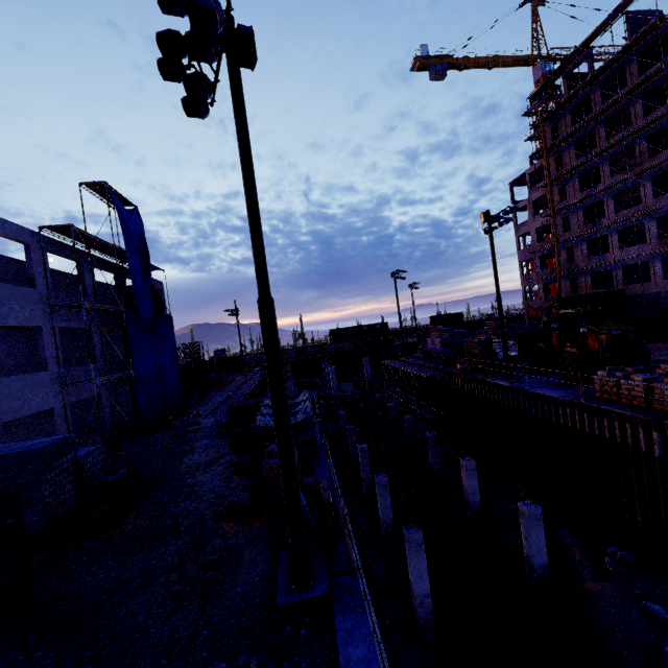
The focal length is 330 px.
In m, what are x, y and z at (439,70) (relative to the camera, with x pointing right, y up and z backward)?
(17.78, 44.24, -56.06)

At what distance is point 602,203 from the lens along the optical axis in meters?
41.7

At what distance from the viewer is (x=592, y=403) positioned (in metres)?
15.4

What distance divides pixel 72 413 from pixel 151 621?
2252cm

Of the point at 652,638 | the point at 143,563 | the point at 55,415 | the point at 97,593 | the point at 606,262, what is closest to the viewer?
the point at 97,593

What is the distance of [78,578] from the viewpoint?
7.89m

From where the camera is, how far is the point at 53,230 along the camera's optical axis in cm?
1731

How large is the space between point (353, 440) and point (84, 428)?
20197 millimetres

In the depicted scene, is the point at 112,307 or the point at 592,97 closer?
the point at 112,307

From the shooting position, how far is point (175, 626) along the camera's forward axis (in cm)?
609

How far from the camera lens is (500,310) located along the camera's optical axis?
22.0 meters

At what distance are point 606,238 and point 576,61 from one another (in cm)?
2093

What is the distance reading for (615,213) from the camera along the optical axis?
36938 mm

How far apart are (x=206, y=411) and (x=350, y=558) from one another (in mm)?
21656

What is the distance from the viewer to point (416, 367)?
34875 mm

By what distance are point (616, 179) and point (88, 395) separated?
2047 inches

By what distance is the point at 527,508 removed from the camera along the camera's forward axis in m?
13.4

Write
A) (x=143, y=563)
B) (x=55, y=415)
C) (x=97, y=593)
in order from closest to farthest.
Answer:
(x=97, y=593)
(x=143, y=563)
(x=55, y=415)

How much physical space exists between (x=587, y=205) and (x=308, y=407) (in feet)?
147

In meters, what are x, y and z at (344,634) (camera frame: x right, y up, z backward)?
(0.18, -4.92, -5.47)

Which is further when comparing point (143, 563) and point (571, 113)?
point (571, 113)

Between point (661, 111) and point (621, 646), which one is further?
point (661, 111)

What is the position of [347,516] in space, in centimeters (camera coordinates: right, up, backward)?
(26, -356, -653)
